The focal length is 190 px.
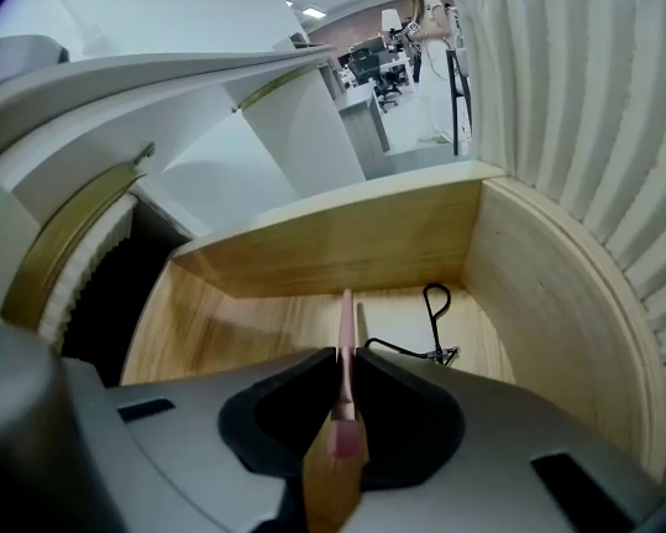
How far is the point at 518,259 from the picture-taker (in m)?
0.057

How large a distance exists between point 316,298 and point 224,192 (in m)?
0.683

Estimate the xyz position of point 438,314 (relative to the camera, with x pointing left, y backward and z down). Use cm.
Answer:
(-7.5, -12.2, 3.6)

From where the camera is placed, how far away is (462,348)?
4.13 inches

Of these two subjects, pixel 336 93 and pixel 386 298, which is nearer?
pixel 386 298

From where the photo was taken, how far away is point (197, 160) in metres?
0.516

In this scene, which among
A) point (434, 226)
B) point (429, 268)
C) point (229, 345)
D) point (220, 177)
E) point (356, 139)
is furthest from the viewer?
point (356, 139)

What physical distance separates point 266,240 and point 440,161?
1.337 meters

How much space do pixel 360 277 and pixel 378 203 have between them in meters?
0.071

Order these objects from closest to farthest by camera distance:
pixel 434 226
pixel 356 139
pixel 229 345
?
1. pixel 434 226
2. pixel 229 345
3. pixel 356 139

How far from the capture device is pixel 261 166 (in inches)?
31.13

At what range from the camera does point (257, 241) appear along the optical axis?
4.50 inches

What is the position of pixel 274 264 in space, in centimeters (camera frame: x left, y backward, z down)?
(4.3, -13.6, -0.2)

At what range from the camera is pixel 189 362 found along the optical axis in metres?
0.159

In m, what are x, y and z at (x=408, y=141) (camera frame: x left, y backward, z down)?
(-0.810, -1.701, -1.364)

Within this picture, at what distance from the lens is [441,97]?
2.100 metres

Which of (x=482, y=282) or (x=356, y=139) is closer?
(x=482, y=282)

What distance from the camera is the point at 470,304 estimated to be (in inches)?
4.55

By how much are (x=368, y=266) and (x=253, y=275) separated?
3.88 inches

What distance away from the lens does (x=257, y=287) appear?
0.182 meters

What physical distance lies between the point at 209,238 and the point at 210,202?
0.613 m

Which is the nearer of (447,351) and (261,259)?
(447,351)

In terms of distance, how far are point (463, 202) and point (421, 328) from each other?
0.302ft
